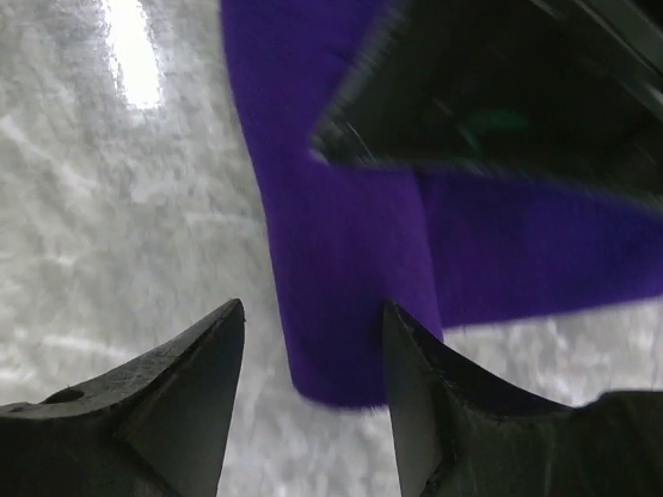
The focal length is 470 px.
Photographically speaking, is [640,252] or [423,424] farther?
[640,252]

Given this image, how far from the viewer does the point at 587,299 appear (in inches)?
8.26

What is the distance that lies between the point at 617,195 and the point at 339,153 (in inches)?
3.01

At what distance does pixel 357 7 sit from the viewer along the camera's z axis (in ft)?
0.553

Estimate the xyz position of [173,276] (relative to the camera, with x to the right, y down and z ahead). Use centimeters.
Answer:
(-6.5, 1.2, 19.4)

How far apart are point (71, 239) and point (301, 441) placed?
13.6cm

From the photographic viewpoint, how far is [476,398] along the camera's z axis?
75mm

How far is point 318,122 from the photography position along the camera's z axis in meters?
0.168

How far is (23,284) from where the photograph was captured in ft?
0.616

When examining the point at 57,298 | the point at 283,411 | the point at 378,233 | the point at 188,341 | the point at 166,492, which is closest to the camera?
the point at 166,492

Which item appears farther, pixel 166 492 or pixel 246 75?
pixel 246 75

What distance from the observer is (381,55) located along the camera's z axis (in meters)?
0.120

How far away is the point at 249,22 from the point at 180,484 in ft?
0.488

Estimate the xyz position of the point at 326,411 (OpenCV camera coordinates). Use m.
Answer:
(-0.002, 0.076, 0.218)

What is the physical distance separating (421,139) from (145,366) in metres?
0.091

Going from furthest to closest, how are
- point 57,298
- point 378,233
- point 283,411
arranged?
point 283,411, point 57,298, point 378,233

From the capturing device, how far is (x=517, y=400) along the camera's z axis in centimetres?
7.3

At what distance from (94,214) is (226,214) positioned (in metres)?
0.051

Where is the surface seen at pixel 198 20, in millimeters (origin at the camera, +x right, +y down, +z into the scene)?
(-48, -82, 170)

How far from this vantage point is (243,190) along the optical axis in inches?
7.38

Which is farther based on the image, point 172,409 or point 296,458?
point 296,458

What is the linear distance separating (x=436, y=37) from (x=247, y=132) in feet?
0.282

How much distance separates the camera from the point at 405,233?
17.3cm
